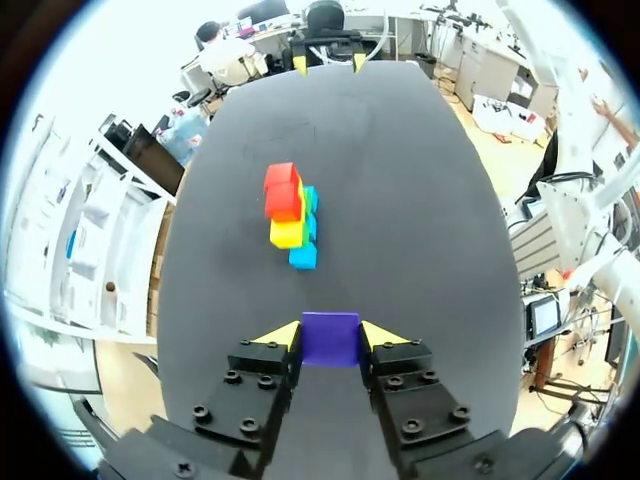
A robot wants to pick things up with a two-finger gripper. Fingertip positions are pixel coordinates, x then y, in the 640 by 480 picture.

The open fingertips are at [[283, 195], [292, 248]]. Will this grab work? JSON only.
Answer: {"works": false, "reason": "finger_hits_object"}

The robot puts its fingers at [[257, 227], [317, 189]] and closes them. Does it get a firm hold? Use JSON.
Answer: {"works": true}

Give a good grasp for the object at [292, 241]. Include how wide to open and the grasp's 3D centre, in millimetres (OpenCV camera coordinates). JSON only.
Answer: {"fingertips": [[263, 207], [313, 207]], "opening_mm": 63, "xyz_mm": [-49, -43, 238]}

